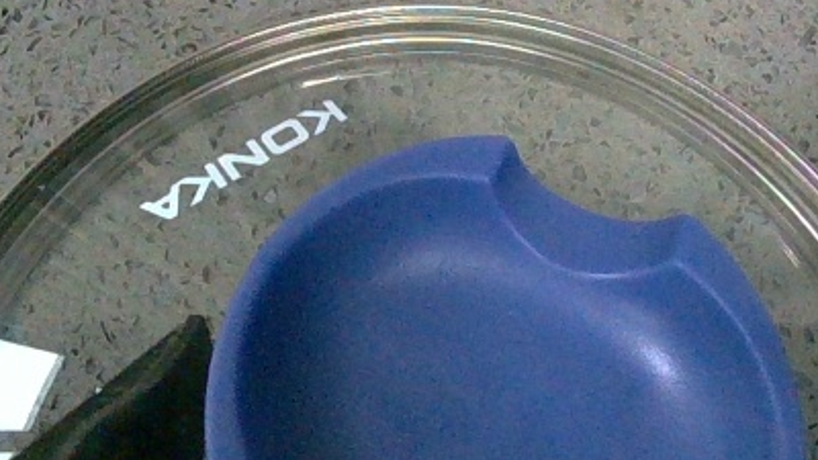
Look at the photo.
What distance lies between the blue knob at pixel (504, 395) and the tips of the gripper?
0.6 inches.
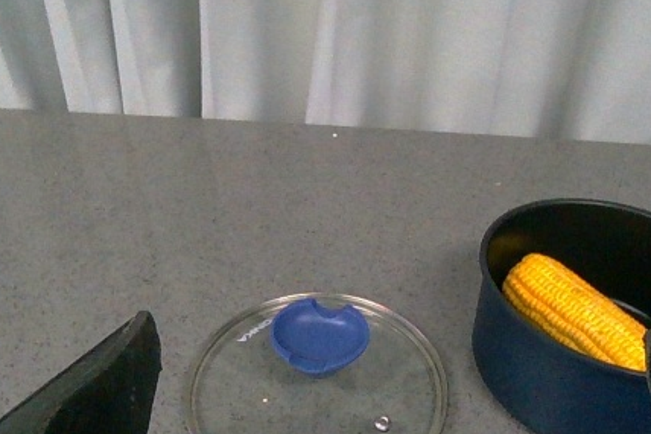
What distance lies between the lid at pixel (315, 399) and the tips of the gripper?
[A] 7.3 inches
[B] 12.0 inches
[B] 12.0 inches
